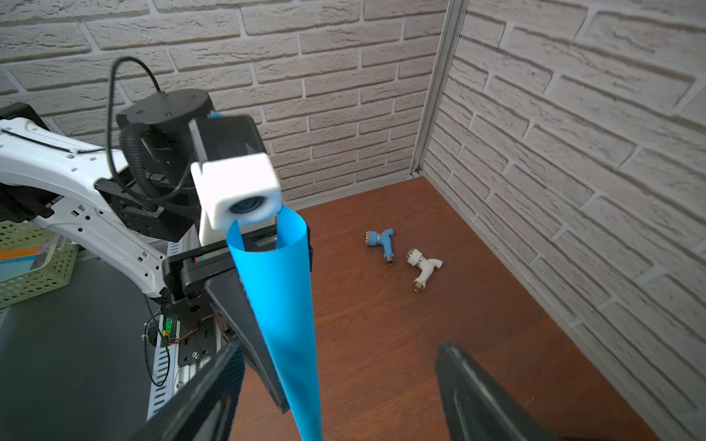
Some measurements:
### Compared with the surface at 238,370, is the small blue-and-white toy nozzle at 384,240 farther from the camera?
Yes

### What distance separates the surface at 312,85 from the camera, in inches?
About 25.2in

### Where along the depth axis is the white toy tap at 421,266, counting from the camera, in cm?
About 62.5cm

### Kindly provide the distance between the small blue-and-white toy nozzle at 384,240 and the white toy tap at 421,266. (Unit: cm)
About 11.4cm

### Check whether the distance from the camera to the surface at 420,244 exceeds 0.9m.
No

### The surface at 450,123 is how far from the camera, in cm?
About 75.1cm

